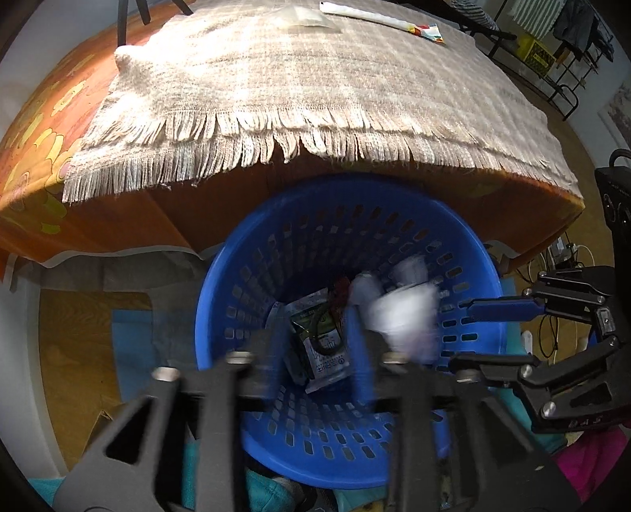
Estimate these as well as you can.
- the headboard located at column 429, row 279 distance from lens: headboard not found
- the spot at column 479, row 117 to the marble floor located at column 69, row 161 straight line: not in frame
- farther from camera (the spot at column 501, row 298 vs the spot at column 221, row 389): the spot at column 501, row 298
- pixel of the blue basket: column 454, row 236
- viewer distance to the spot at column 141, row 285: 0.360 m
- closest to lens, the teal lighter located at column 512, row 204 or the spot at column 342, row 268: can't see any teal lighter
